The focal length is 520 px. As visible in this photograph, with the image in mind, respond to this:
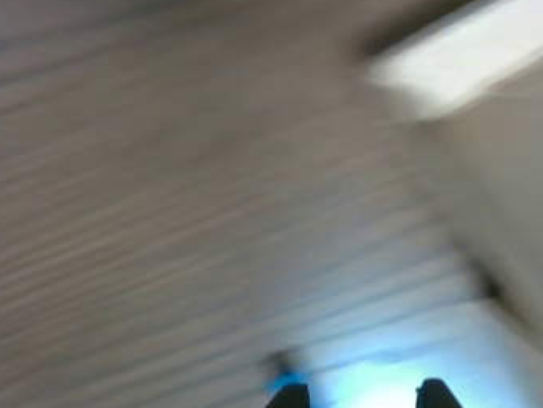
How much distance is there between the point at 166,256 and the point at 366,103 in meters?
0.123

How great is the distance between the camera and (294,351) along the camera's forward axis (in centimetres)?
26.2

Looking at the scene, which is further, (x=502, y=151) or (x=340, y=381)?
(x=340, y=381)

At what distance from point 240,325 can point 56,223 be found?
0.327ft

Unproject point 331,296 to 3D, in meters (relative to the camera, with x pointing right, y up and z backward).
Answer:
(0.031, -0.047, -0.260)

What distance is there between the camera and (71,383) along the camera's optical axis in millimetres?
268

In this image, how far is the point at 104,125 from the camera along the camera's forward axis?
0.857 ft

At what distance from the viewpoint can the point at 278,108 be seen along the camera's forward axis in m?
0.257

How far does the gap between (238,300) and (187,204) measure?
53 millimetres

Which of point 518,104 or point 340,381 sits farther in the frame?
point 340,381

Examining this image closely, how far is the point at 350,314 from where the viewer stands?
0.852 ft

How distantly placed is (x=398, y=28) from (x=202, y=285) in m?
0.159

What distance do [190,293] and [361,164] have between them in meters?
0.106

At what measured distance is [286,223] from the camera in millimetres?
259

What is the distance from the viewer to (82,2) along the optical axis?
0.849ft

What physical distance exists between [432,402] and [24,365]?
24.1 centimetres

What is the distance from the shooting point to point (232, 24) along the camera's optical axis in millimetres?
256

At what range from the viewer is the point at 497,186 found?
0.212 meters

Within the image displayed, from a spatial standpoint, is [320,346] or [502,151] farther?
[320,346]

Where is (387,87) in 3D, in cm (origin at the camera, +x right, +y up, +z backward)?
(5.7, 5.7, -25.2)

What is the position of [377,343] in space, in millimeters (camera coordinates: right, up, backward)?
(55, -72, -260)
